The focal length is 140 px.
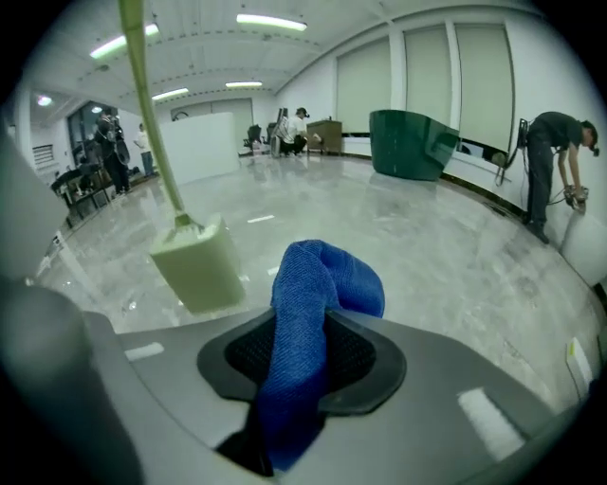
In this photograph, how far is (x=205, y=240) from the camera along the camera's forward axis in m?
0.133

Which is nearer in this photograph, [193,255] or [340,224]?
[193,255]

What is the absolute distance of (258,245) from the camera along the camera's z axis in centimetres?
29.8

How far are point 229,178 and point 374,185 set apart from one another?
3.226 feet

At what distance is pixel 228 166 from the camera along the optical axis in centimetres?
119.2

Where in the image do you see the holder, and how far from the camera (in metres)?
(199, 265), 0.137 metres

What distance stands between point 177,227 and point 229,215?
0.961ft

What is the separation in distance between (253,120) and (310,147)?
3932mm

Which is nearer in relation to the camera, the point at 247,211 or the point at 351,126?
the point at 247,211

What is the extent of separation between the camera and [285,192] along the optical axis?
598 millimetres

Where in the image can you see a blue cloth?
[318, 283]

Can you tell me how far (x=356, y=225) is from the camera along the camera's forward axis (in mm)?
359

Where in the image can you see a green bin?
(407, 142)

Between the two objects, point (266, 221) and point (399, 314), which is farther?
point (266, 221)

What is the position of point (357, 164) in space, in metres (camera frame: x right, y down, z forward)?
(0.659, -0.909, 1.626)

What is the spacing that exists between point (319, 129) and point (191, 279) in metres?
3.516

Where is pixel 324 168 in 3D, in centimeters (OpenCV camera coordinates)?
(18.8, -63.1, 123.6)

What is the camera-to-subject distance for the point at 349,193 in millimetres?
587

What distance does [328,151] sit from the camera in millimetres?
2924

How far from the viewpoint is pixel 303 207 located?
1.506 feet
